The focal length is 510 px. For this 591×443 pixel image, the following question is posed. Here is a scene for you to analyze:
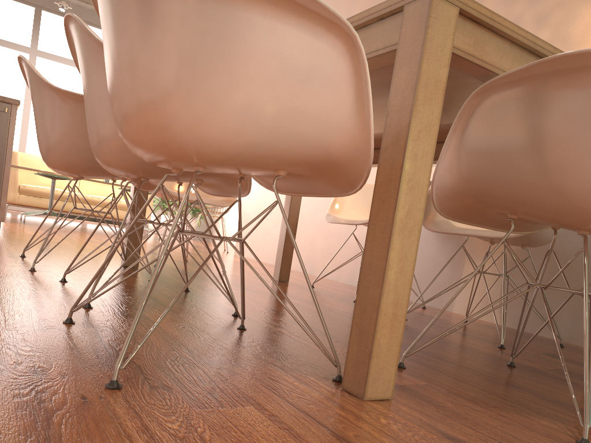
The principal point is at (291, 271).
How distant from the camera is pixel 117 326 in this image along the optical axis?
4.30 ft

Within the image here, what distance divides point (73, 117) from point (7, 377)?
1501mm

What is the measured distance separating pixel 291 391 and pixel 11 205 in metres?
6.40

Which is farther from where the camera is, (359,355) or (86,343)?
(86,343)

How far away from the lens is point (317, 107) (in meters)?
0.98

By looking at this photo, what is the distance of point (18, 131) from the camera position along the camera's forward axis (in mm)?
7779

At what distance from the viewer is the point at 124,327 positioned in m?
1.31

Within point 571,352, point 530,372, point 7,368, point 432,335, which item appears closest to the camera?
point 7,368

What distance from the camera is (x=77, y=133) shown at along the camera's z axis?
2062mm

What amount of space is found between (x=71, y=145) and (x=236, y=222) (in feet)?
17.0

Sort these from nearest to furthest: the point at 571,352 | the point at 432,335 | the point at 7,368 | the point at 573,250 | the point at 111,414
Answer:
the point at 111,414 < the point at 7,368 < the point at 432,335 < the point at 571,352 < the point at 573,250

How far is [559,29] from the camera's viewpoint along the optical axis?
258 centimetres

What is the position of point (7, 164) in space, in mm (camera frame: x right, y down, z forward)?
(-1869, -704, 3352)

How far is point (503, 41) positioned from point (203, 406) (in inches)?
37.8

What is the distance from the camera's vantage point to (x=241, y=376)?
1035mm

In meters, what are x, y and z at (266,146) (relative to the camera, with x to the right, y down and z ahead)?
(-0.05, -0.24, 0.99)

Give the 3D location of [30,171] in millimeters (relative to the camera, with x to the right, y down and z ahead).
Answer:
(-2687, -1027, 5235)

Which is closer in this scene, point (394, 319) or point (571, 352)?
point (394, 319)

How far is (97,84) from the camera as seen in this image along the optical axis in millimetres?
1537

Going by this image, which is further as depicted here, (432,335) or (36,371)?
(432,335)

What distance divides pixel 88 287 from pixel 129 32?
0.61m

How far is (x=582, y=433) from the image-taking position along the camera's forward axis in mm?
1013

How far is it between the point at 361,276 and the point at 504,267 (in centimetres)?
126
